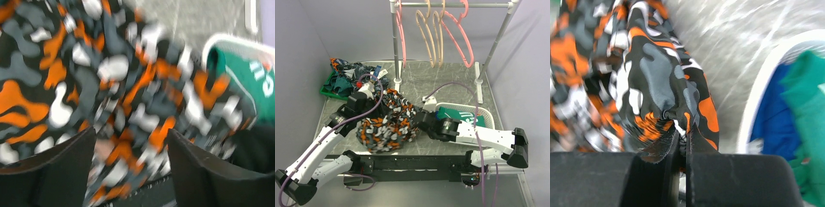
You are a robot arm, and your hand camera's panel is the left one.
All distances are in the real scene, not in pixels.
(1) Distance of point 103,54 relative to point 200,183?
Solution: Approximately 22.8 centimeters.
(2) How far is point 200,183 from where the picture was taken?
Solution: It's 6.4 centimeters away.
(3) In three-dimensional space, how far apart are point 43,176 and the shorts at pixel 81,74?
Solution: Looks like 20.6 centimeters.
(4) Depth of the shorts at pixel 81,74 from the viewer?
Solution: 25.7 centimeters or so.
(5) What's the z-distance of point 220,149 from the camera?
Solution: That's 27.3 centimeters.
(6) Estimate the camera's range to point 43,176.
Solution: About 6.6 centimeters.
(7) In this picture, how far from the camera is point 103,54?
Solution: That's 26.0 centimeters.
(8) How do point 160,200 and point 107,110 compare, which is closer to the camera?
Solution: Point 107,110 sits closer.
